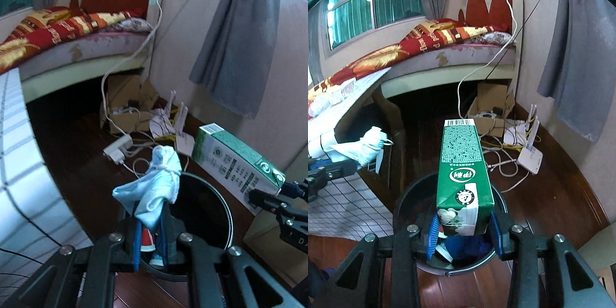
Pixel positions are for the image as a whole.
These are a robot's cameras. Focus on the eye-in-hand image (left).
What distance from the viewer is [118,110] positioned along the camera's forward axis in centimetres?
87.7

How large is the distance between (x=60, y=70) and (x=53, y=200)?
0.64 m

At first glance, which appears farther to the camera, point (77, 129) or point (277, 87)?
point (77, 129)

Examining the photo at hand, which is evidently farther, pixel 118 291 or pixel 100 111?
pixel 100 111

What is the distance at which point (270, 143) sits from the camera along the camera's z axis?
607mm

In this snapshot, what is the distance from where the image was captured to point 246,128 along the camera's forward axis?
2.211 ft

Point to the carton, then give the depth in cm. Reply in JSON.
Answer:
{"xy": [231, 160], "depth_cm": 17.6}

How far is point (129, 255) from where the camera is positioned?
64 millimetres

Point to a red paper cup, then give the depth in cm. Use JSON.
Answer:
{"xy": [147, 239], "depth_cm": 39.8}

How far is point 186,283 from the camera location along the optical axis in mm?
378

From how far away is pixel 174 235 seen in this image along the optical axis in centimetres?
7.6

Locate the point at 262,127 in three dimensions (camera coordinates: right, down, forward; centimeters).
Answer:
(49.7, -13.3, 60.8)

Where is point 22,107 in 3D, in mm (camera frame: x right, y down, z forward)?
(-170, -65, 151)

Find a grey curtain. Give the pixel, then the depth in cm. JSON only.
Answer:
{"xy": [236, 47], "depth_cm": 39.5}

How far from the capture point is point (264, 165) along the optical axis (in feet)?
0.51

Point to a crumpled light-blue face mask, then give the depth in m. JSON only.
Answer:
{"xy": [155, 186], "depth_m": 0.112}

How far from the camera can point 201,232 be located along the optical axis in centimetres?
41.0

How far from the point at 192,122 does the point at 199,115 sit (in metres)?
0.06

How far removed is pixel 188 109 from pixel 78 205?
0.74 meters

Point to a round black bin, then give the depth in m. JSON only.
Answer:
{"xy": [228, 223], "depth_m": 0.296}

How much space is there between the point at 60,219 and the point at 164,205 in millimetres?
105
